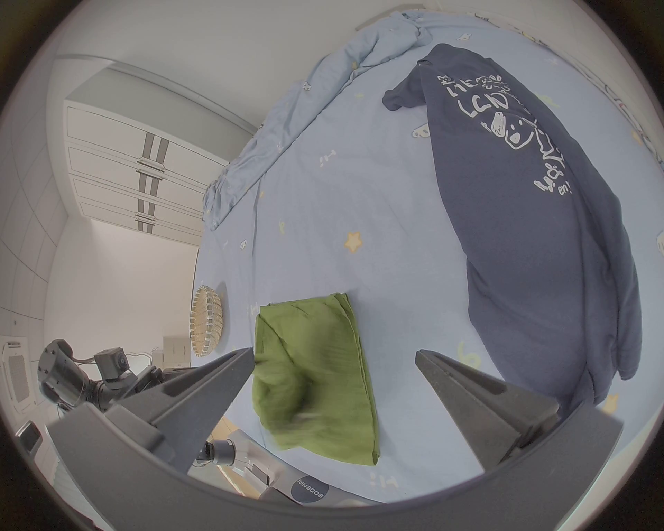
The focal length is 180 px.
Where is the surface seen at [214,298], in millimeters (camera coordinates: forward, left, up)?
(573, 424, -120)

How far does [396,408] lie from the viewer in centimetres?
18.9

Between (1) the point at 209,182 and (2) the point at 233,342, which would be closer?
(2) the point at 233,342

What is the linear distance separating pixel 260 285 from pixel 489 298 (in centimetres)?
46.3

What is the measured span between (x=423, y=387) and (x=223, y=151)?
159.8 cm

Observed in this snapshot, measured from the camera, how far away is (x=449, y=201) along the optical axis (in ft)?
0.651

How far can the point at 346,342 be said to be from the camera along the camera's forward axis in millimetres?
252

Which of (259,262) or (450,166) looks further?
(259,262)

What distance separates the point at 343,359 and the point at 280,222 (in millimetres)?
359

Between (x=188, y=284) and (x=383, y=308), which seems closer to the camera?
(x=383, y=308)

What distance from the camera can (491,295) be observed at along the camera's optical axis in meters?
0.145

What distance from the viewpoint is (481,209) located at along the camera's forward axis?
17.0 centimetres

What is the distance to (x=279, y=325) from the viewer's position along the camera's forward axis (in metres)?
0.337

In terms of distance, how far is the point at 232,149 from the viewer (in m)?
1.124

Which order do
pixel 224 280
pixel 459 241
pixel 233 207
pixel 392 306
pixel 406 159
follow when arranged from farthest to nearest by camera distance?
pixel 233 207, pixel 224 280, pixel 406 159, pixel 392 306, pixel 459 241

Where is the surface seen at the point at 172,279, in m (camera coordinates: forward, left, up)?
(2.082, 2.336, -0.207)

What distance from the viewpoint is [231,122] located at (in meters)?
1.168

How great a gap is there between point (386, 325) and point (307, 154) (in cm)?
46.9

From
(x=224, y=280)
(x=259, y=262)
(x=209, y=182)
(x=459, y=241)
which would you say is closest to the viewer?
(x=459, y=241)

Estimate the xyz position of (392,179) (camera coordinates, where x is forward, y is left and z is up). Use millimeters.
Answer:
(267, -99, 139)

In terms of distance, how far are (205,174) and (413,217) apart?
5.110ft

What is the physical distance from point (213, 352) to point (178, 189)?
1.429 meters

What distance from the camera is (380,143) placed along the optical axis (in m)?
0.296
